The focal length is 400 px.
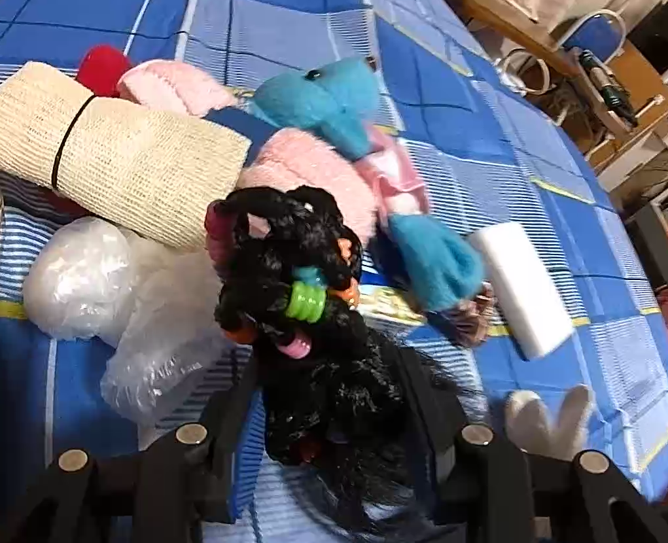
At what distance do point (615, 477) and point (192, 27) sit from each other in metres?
0.317

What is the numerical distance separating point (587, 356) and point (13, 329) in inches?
14.35

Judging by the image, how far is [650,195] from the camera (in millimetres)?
1997

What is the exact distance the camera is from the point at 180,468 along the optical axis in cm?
6.8

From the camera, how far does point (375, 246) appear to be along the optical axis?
0.220 m

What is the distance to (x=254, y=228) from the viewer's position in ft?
0.309

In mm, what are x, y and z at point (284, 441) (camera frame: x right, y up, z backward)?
(-13, -46, -100)

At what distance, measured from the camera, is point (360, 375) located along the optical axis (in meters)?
0.100

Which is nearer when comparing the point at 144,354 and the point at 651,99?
the point at 144,354

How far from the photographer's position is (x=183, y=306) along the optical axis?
4.63 inches

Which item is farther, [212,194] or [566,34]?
[566,34]

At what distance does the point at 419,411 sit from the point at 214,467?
0.153 feet

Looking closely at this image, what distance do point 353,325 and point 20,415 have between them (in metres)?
0.118

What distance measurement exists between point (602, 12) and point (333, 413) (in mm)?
1990

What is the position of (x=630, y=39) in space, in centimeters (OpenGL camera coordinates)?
(156.3, 118.7, -141.3)

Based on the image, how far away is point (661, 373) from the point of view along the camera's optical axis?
1.145 feet

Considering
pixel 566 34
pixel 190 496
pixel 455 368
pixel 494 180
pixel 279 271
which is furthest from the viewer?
pixel 566 34

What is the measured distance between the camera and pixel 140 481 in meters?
0.063

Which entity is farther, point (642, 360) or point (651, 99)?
point (651, 99)

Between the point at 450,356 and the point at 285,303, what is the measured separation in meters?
0.143

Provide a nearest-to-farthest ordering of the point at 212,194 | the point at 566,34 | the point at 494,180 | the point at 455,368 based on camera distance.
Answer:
the point at 212,194
the point at 455,368
the point at 494,180
the point at 566,34

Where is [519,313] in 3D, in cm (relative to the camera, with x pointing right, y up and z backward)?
(12.0, -2.8, -24.2)

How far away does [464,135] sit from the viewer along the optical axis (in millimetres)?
333
